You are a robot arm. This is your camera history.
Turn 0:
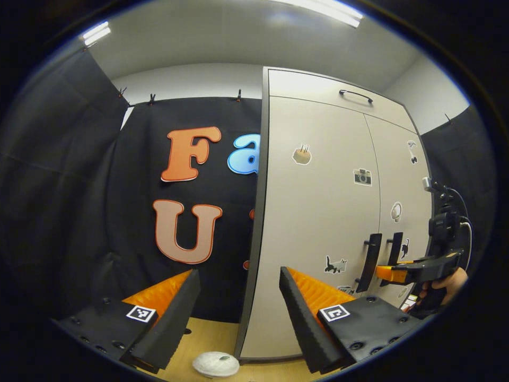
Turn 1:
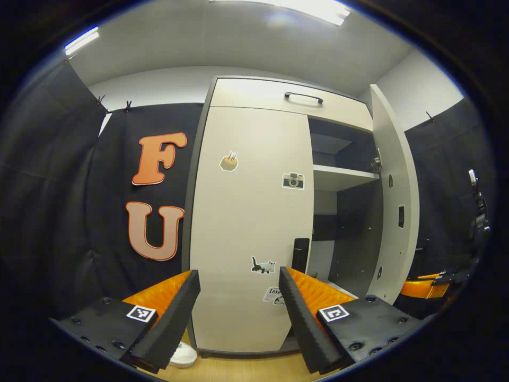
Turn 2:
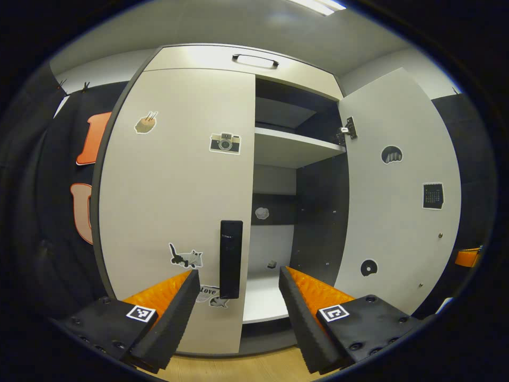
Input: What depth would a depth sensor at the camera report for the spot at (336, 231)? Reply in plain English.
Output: Looks like 15.7 inches.
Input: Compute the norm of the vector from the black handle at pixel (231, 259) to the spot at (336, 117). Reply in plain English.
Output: Roughly 18.6 inches in a straight line.
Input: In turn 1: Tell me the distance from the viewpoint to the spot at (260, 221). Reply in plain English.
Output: 13.3 inches or so.
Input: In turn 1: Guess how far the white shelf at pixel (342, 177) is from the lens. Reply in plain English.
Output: Depth: 17.7 inches.
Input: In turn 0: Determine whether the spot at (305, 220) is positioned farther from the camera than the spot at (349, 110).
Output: Nope
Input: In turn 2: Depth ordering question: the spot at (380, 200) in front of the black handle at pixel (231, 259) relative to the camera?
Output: Nope
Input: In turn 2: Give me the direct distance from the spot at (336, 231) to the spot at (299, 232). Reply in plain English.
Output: It's about 7.3 inches.
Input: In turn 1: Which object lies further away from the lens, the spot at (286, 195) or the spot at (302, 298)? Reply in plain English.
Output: Farther: the spot at (286, 195)
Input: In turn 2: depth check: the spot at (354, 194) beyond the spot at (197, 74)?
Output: Yep
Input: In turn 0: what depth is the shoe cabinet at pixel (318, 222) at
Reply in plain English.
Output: 11.7 inches from the camera.
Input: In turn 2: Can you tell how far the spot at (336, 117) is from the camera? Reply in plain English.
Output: 15.7 inches or so.
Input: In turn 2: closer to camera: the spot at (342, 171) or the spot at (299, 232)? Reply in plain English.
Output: The spot at (342, 171) is the nearer one.
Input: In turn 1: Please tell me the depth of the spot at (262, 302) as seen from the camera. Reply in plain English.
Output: Somewhere near 11.9 inches.
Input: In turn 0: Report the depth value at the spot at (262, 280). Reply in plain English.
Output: Depth: 11.0 inches.
